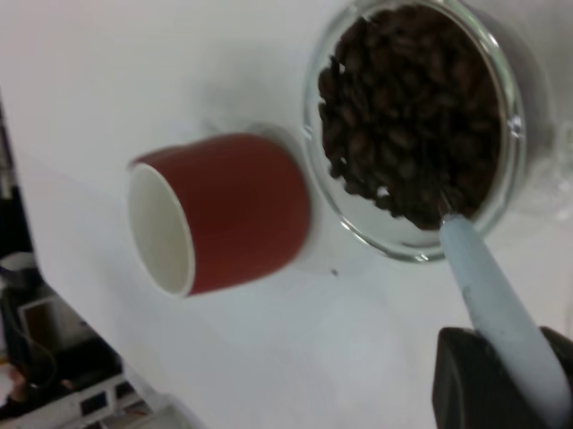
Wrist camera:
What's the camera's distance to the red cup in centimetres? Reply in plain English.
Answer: Approximately 29.2 centimeters.
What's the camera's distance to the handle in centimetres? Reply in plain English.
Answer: Approximately 11.2 centimeters.
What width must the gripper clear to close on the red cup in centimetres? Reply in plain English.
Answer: About 11.3 centimeters across.
